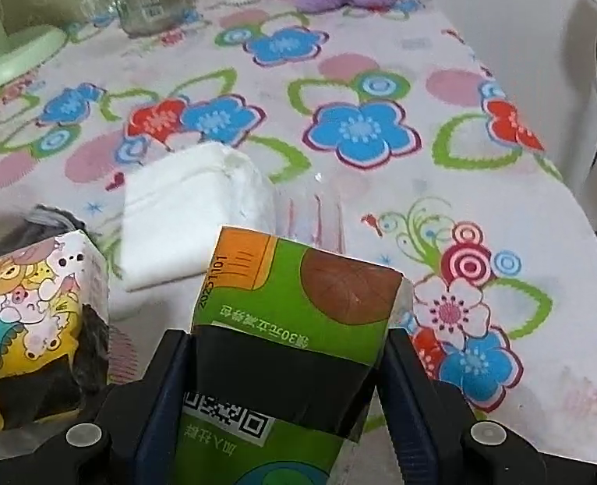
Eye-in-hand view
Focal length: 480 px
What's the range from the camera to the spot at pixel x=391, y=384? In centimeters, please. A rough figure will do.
Approx. 10 cm.
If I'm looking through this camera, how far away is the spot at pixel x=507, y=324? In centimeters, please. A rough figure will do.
Approx. 21 cm.
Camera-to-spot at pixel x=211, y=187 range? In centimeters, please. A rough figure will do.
Approx. 26 cm.
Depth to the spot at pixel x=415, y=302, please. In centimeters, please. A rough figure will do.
Approx. 22 cm.
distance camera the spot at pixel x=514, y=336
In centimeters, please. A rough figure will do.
Approx. 20 cm.
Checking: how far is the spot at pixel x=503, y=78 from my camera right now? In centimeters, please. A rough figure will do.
Approx. 72 cm.
